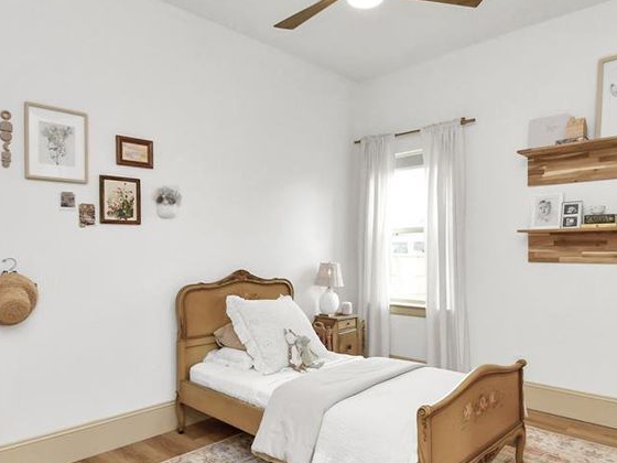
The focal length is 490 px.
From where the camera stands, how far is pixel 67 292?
10.4ft

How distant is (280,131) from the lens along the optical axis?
4522 mm

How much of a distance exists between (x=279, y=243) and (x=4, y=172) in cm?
221

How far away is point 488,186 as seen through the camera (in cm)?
416

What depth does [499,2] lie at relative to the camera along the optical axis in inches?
139

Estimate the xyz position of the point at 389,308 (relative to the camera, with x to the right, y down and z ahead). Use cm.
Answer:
(82, 77, 482)

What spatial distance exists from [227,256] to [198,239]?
1.02 ft

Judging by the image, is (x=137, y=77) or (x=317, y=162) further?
(x=317, y=162)

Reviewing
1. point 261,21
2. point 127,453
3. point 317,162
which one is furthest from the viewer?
point 317,162

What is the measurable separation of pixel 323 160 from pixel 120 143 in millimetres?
2104

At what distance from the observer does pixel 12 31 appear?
2969mm

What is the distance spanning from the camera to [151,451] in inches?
129

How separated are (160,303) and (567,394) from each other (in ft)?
10.4

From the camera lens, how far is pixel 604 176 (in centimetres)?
349

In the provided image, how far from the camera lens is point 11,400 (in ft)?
9.54

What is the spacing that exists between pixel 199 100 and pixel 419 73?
2167 millimetres

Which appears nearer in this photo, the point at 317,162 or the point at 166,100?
the point at 166,100

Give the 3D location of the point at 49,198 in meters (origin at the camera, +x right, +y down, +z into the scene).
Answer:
(-1.60, -0.20, 3.09)

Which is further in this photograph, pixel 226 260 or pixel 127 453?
pixel 226 260

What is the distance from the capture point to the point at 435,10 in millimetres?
3650

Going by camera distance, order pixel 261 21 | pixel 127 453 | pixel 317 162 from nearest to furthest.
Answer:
pixel 127 453
pixel 261 21
pixel 317 162

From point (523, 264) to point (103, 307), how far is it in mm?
3217

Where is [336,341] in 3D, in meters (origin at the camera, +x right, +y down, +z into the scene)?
(0.26, 0.98, 4.32)
